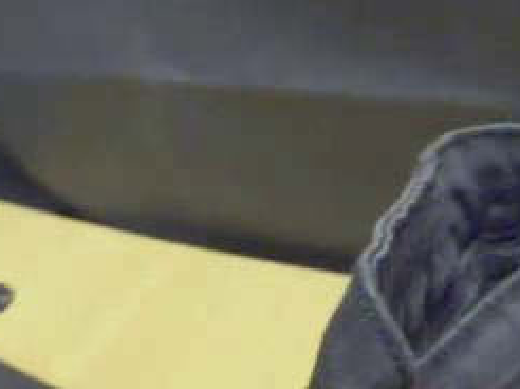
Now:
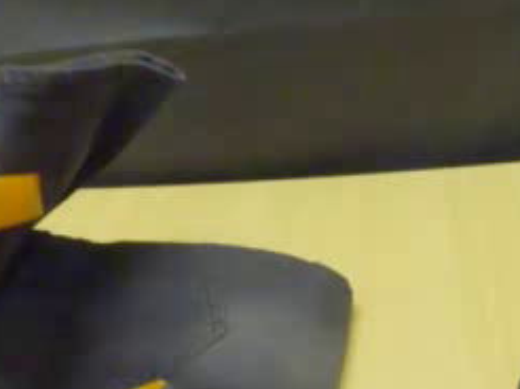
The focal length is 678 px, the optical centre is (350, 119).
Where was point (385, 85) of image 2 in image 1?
out of view
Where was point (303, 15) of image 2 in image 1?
out of view
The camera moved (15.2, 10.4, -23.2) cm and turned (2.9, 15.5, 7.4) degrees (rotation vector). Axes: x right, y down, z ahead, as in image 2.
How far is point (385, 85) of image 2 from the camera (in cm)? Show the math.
Match in image 1: out of view, so can't triangulate
Depth ~ 67.8 cm
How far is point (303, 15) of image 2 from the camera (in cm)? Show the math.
Match in image 1: out of view, so can't triangulate
Depth ~ 64.4 cm
